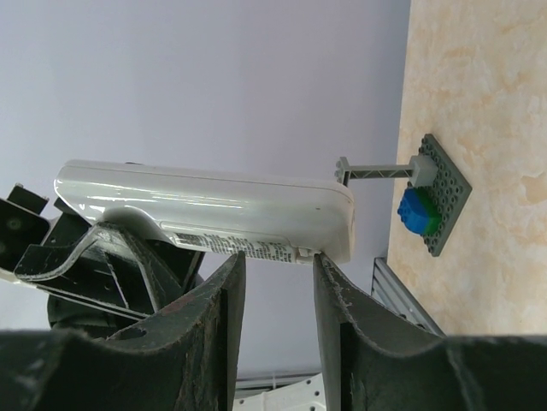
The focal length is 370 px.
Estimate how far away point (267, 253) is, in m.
0.148
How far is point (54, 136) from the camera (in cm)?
63.3
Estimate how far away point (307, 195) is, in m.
0.130
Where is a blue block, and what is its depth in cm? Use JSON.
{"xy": [413, 213], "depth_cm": 51.2}
